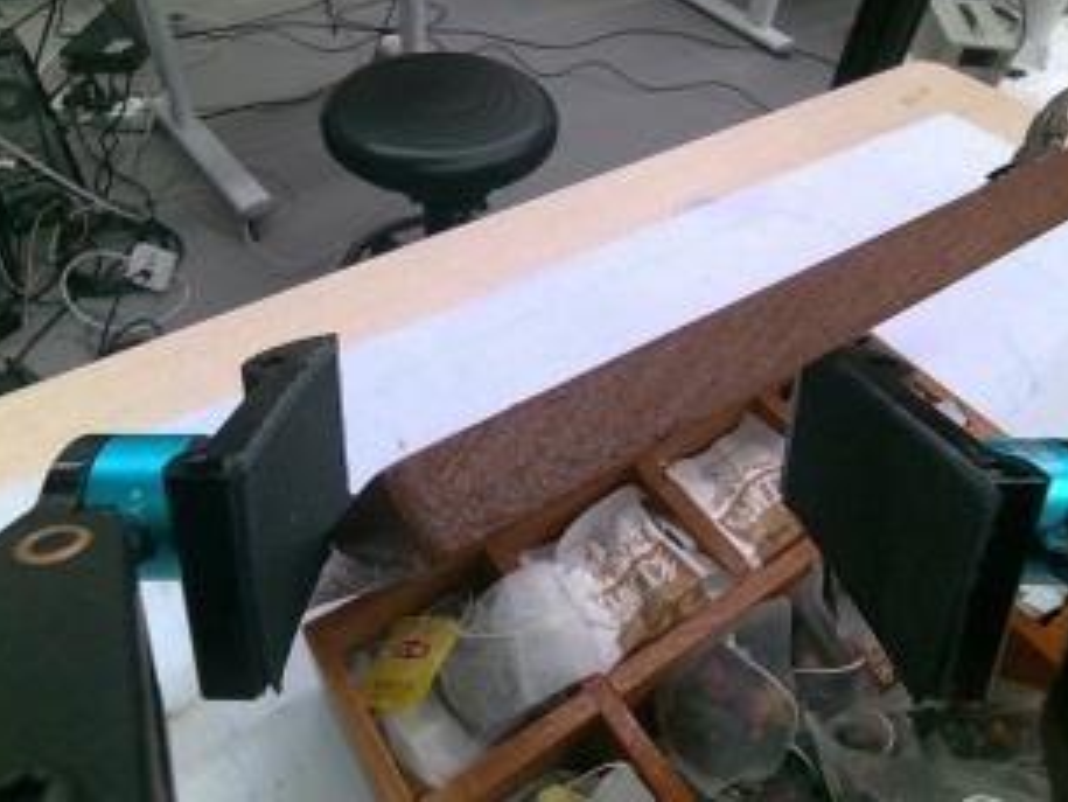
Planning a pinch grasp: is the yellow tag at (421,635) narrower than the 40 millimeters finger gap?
Yes.
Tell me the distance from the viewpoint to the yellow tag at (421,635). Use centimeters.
It's about 23.6 centimeters away.
